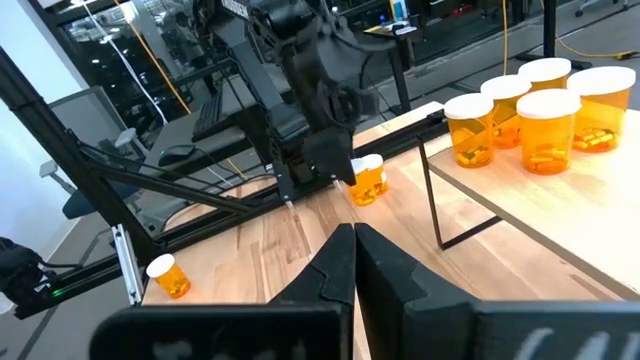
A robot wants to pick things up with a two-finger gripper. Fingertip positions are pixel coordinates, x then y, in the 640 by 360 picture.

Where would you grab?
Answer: [[152, 293], [183, 259]]

